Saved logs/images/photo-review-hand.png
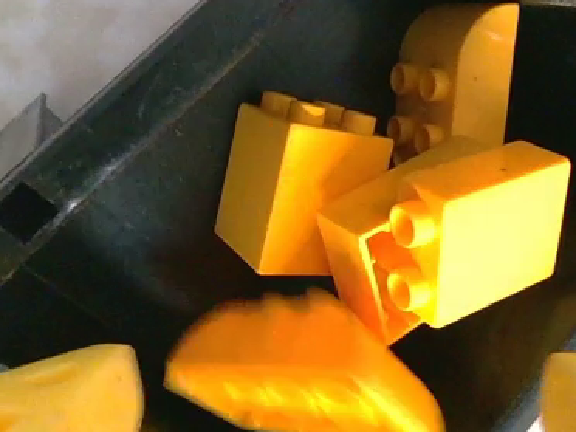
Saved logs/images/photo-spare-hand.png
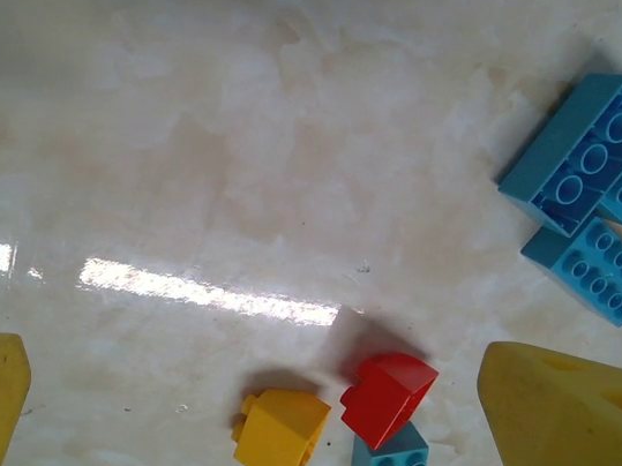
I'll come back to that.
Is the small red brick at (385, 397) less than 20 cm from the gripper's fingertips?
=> Yep.
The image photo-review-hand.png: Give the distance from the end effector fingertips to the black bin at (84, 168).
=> ~5.1 cm.
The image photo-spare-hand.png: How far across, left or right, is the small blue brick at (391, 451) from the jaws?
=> Right: 6.8 cm.
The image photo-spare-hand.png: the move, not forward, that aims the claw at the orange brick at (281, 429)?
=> Right: 1.2 cm / down: 10.6 cm.
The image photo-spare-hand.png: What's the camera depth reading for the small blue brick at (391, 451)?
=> ~22.3 cm.
